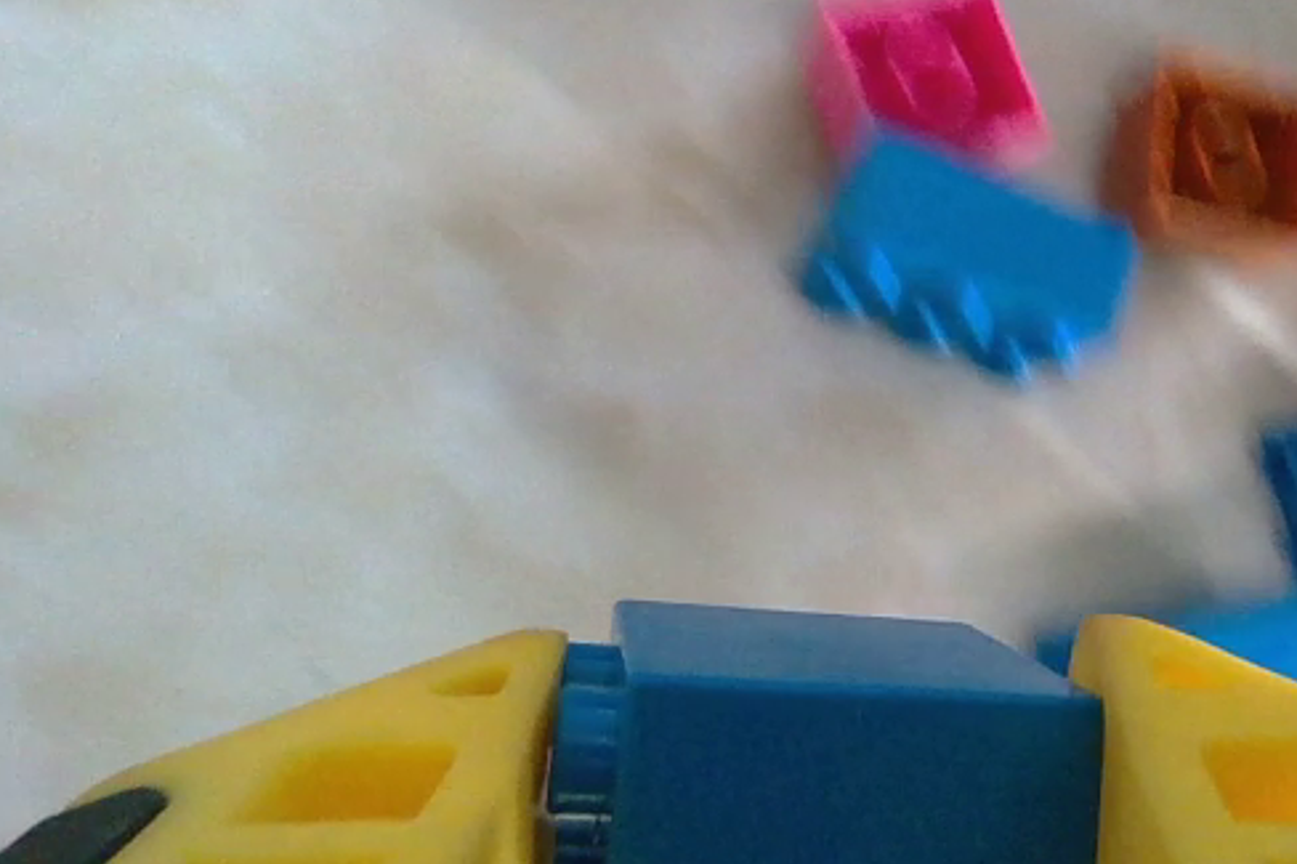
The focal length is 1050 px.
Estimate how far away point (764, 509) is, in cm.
17.6
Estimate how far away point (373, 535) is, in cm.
16.1
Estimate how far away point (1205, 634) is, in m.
0.157
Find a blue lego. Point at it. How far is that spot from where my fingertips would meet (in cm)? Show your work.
Where the fingertips would meet: pixel (815, 685), depth ~ 9.4 cm
Blue lego: pixel (851, 748), depth ~ 7.0 cm
Ahead = object depth - fingertip depth = 7.0 - 9.4 = -2.4 cm
Right of the fingertips ~ 0.2 cm
Down from the fingertips ~ -0.4 cm
Distance = sqrt(ahead**2 + right**2 + down**2) = sqrt((-2.4)**2 + 0.2**2 + (-0.4)**2) = 2.4 cm
